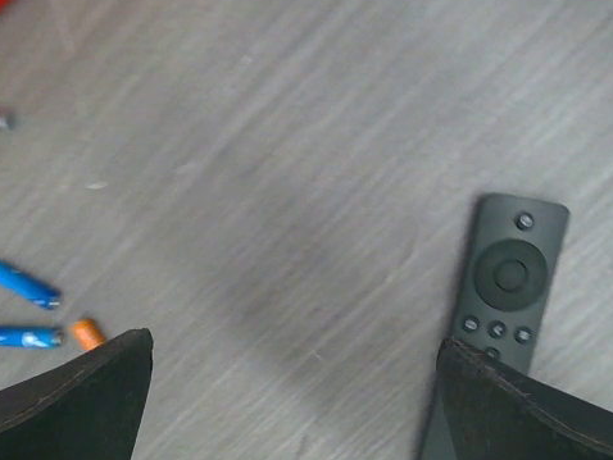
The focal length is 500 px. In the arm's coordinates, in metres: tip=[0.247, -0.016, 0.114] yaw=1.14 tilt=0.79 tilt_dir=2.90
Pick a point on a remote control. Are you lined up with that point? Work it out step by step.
Remote control: pixel (518, 231)
Going straight down, the gripper lands at: (335, 304)
Error right in the image ≈ 0.082 m
Error up in the image ≈ 0.037 m
Image right, in the arm's axes = (cos(yaw), sin(yaw)) = (cos(1.14), sin(1.14)) = (0.418, 0.909)
Image up, in the arm's axes = (-sin(yaw), cos(yaw)) = (-0.909, 0.418)
Move = error right × image right + error up × image up = 0.082 × (0.418, 0.909) + 0.037 × (-0.909, 0.418) = (0.001, 0.090) m
Goal = tip + move = (0.247, -0.016) + (0.001, 0.090) = (0.248, 0.074) m
Length of the move = √(0.001² + 0.090²) = 0.090 m
Lined up (within 0.02 m)? 0.090 ≥ 0.02, so no
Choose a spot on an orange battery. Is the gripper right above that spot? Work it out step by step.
Orange battery: pixel (87, 333)
Going straight down, the gripper lands at: (335, 304)
Error right in the image ≈ -0.129 m
Error up in the image ≈ -0.017 m
Image right, in the arm's axes = (cos(yaw), sin(yaw)) = (cos(1.14), sin(1.14)) = (0.418, 0.909)
Image up, in the arm's axes = (-sin(yaw), cos(yaw)) = (-0.909, 0.418)
Move = error right × image right + error up × image up = -0.129 × (0.418, 0.909) + (-0.017) × (-0.909, 0.418) = (-0.038, -0.124) m
Goal = tip + move = (0.247, -0.016) + (-0.038, -0.124) = (0.209, -0.140) m
Length of the move = √((-0.038)² + (-0.124)²) = 0.130 m
Lined up (within 0.02 m)? 0.130 ≥ 0.02, so no
